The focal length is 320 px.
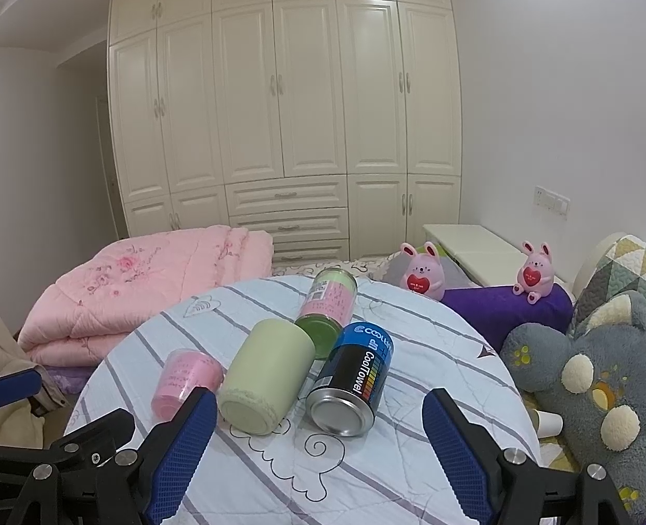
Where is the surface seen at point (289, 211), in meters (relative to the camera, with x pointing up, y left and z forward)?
(0.340, 0.216, 2.110)

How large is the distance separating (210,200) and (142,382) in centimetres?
187.8

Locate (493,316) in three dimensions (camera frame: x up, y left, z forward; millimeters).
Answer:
(-125, -442, 741)

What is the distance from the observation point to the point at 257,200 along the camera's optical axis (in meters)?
2.07

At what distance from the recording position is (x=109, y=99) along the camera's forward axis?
1714mm

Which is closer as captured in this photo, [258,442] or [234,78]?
[258,442]

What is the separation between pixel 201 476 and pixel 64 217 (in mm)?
3306

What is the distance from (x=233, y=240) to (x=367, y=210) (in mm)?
976

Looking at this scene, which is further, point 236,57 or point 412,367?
point 236,57

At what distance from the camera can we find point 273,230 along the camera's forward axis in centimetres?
214.5

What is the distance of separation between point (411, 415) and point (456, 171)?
6.893ft

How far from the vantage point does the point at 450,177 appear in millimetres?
2058

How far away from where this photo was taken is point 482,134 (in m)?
1.67

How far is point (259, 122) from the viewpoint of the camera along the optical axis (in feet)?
6.23

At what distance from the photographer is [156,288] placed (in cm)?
99.6

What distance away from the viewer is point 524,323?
728 mm

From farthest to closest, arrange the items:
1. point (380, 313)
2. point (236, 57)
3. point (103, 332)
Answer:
point (236, 57)
point (103, 332)
point (380, 313)
